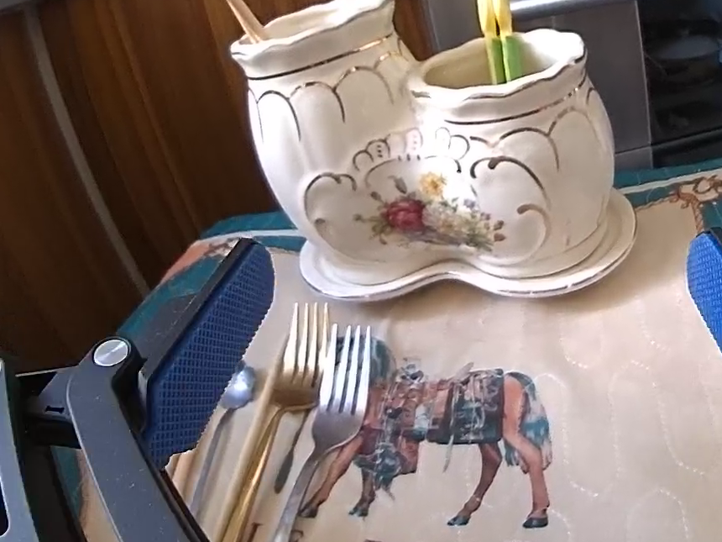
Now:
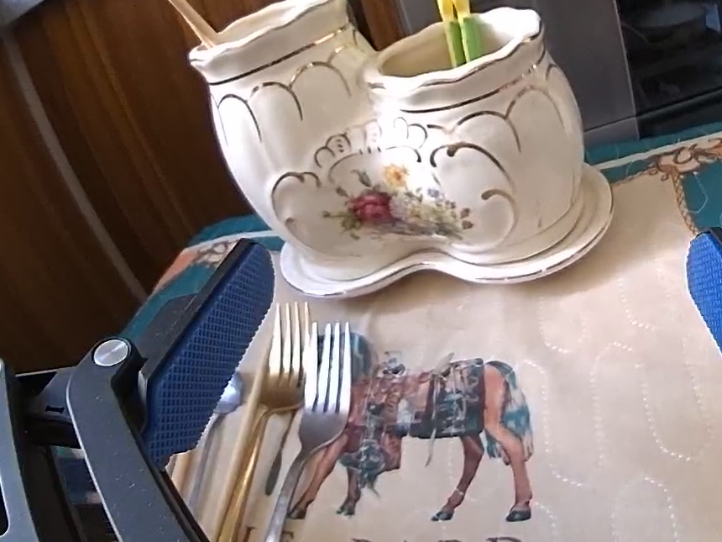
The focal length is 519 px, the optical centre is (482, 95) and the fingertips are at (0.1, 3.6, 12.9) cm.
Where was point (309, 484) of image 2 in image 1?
[321, 484]
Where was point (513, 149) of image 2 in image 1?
[552, 167]
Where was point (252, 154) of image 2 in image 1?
[288, 151]
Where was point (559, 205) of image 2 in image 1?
[586, 225]
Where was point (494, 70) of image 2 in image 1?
[540, 89]
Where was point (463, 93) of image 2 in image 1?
[508, 109]
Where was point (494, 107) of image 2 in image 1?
[536, 124]
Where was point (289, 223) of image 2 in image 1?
[318, 224]
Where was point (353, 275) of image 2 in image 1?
[375, 280]
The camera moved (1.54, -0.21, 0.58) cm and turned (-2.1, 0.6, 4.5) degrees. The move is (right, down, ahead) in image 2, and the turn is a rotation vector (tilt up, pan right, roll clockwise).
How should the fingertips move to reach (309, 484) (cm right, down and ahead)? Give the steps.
Match in image 1: (321, 484)
Lens distortion: too large to triangulate
Depth ≈ 15.4 cm
Right of the camera ≈ -6.9 cm
Down from the camera ≈ 15.4 cm
From the fingertips = (right, down, depth) - fingertips = (-6.9, 15.4, 15.4) - (0.1, 3.6, 12.9) = (-7.0, 11.8, 2.5) cm
Between the fingers? no
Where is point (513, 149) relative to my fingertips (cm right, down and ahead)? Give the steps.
Match in image 1: (552, 167)
Lens distortion: small
Without the rotation = (552, 167) rotated by (2.1, -0.6, -4.5) degrees = (551, 142)
Parallax in x = 551 - 513 = 38 px
Pixels from centre = 551 - 482 = 69 px
Depth = (focal length * move right - pixels from centre * move ahead) / parallax = (519 * 1.54 - 69 * 0.58) / 38 = (799.26 - 40.02) / 38 = 759.24 / 38 = 20.0 cm
Right of the camera = (x - centre x) * depth / focal length = (513 - 482) * 20.0 / 519 = 1.2 cm
Down from the camera = (y - centre y) * depth / focal length = (149 - 95) * 20.0 / 519 = 2.1 cm
From the fingertips = (right, down, depth) - fingertips = (1.2, 2.1, 20.0) - (0.1, 3.6, 12.9) = (1.1, -1.5, 7.1) cm
Between the fingers? no
